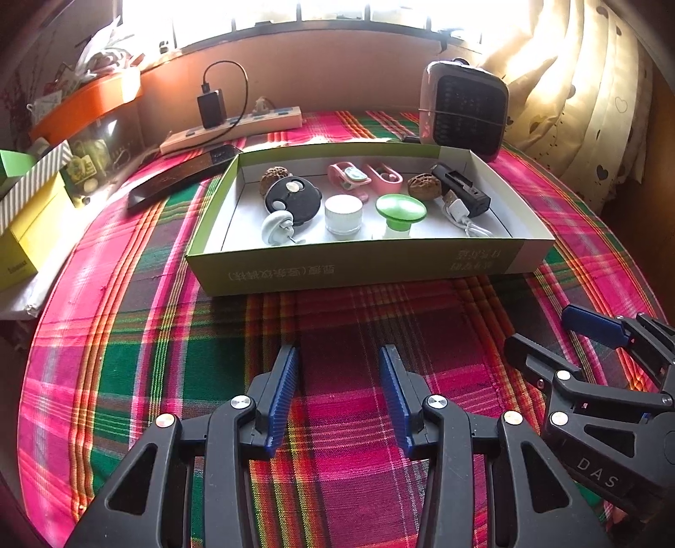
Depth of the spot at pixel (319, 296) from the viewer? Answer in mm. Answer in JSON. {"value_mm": 151}
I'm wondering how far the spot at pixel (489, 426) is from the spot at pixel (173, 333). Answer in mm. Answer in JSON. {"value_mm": 166}
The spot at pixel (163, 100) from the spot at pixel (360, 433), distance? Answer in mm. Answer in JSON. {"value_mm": 684}
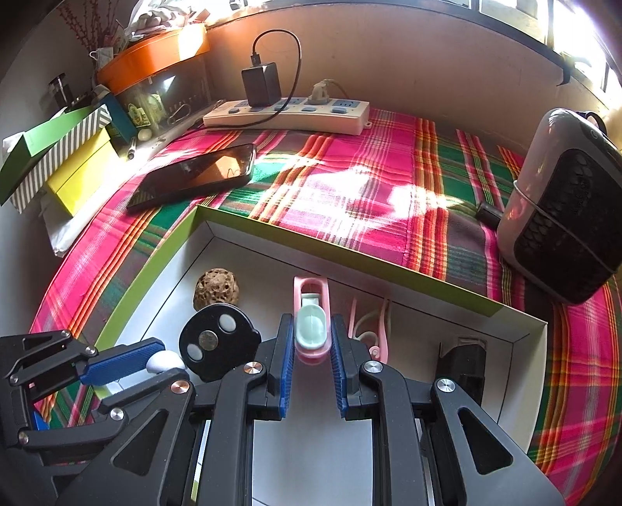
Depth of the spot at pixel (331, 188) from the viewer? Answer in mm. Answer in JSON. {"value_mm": 203}
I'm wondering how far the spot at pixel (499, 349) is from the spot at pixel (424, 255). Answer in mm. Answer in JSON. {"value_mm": 86}
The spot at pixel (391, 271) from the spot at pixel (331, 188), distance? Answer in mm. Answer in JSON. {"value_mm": 113}
